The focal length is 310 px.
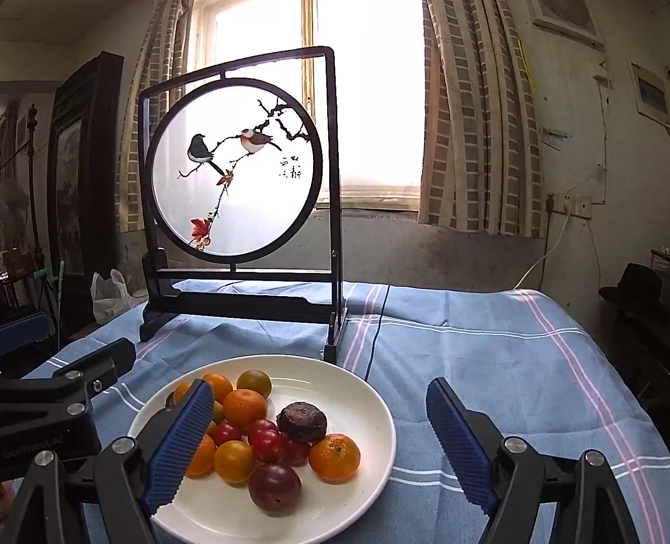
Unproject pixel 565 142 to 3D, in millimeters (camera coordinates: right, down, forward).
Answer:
(861, -504, 846)

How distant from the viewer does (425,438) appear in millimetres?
269

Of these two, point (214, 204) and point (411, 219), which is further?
point (411, 219)

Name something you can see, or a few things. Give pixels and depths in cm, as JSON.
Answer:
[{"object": "plate", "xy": [345, 511], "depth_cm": 17.6}, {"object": "mandarin", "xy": [335, 458], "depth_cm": 21.5}, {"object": "plum", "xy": [275, 488], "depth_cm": 18.1}]

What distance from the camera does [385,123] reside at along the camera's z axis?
3.446 feet

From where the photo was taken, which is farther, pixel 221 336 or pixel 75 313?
pixel 75 313

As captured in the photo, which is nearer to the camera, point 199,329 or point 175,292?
point 199,329

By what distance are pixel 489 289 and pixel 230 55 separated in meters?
1.491

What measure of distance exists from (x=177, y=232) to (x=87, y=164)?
1242mm

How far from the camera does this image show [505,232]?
33.96 inches

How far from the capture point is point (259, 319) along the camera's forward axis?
49.2 cm

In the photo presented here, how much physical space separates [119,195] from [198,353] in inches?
39.05

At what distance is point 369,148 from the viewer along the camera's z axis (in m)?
1.091

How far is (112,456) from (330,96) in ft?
1.444

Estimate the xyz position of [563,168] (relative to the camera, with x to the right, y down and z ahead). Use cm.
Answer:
(84.8, -40.2, 87.5)

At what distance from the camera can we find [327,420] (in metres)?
0.295

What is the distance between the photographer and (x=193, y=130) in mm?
421

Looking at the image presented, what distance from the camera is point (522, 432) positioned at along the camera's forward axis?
256 millimetres
